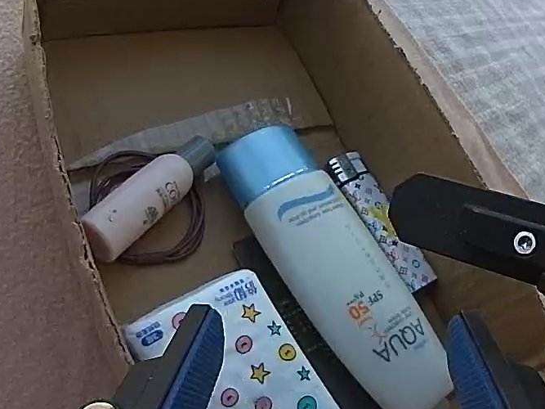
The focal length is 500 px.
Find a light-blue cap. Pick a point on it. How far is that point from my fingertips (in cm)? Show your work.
Where the fingertips would meet: at (334, 314), depth ≈ 13.1 cm
Light-blue cap: at (261, 159), depth ≈ 22.0 cm
Forward = object depth − fingertip depth = 22.0 − 13.1 = 8.9 cm
Right of the fingertips ≈ -3.2 cm
Down from the fingertips ≈ -4.5 cm
Straight-line distance = √(forward² + right² + down²) = √(8.9² + (-3.2)² + (-4.5)²) = 10.5 cm
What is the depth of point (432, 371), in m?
0.196
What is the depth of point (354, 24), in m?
0.266
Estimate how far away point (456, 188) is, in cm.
12.0
